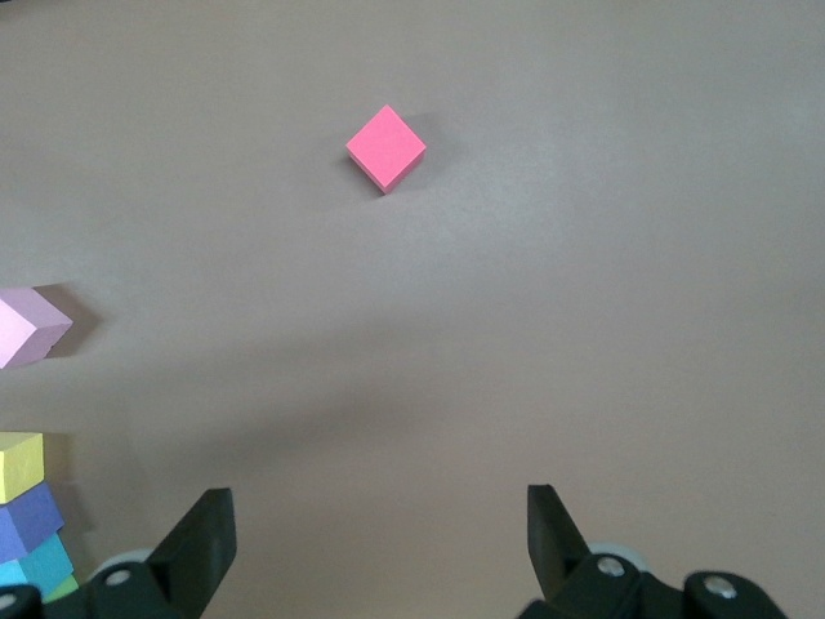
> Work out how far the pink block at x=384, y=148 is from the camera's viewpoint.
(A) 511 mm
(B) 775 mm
(A) 511 mm
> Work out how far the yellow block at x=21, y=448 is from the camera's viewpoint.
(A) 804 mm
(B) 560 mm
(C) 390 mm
(B) 560 mm
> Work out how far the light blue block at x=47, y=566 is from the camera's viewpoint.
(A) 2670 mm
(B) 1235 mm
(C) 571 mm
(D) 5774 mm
(C) 571 mm
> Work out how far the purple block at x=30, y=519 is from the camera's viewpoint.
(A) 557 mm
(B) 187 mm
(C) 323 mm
(A) 557 mm
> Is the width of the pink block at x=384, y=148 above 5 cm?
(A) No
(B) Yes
(B) Yes
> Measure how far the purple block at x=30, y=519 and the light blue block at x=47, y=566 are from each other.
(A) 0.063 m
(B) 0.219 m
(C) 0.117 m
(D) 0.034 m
(A) 0.063 m
